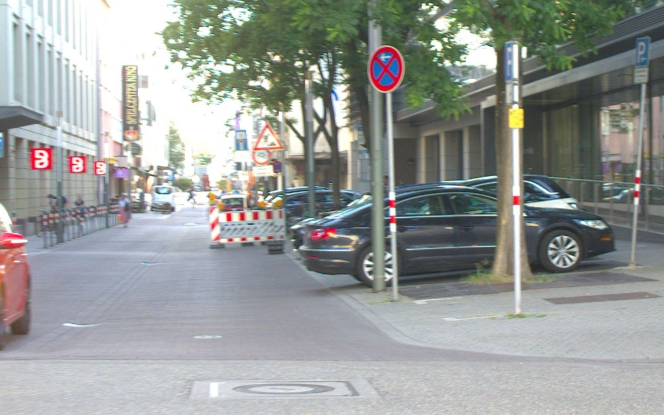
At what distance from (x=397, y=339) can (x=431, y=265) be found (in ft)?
27.3

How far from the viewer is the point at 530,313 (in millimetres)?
18048

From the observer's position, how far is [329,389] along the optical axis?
1197 centimetres

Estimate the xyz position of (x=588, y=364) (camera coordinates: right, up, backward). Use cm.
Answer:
(211, -129, -1412)

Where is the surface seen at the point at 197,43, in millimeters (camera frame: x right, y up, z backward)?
(-5759, 6983, -72746)

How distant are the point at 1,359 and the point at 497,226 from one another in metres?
11.9

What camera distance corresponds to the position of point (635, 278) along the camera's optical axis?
911 inches

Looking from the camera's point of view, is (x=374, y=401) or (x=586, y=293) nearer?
(x=374, y=401)

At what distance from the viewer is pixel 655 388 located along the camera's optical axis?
12.1 meters

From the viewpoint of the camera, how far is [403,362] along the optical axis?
46.7 ft

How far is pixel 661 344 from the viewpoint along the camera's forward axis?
1506 centimetres

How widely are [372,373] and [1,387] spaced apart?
2.89m

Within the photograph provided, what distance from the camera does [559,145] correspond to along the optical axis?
52.4 m

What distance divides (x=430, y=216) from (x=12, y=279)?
35.1 ft

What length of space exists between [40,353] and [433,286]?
8.73 meters

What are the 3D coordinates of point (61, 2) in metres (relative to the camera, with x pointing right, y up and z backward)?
(-11.51, 8.70, -72.16)

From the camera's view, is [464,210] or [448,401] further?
[464,210]

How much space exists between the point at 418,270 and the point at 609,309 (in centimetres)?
693

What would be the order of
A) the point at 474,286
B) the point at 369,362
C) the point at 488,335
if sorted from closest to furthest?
the point at 369,362 < the point at 488,335 < the point at 474,286

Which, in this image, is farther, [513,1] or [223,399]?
[513,1]

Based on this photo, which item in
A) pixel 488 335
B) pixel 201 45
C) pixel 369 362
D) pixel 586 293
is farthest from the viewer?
pixel 201 45

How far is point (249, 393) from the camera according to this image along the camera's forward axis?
1186 cm

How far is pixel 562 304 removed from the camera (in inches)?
777
